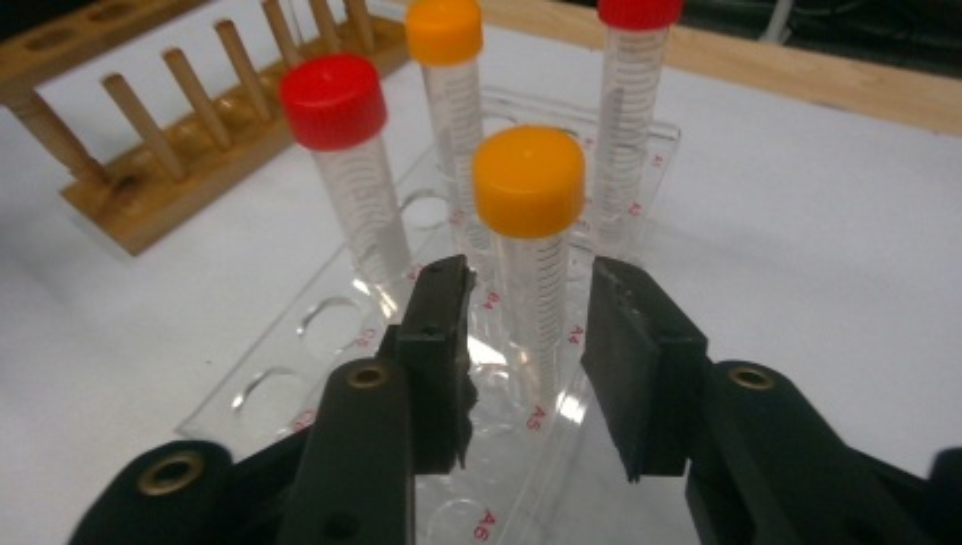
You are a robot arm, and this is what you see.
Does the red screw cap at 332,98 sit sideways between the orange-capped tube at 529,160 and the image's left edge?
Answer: yes
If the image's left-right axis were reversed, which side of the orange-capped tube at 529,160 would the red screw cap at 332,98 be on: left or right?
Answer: right
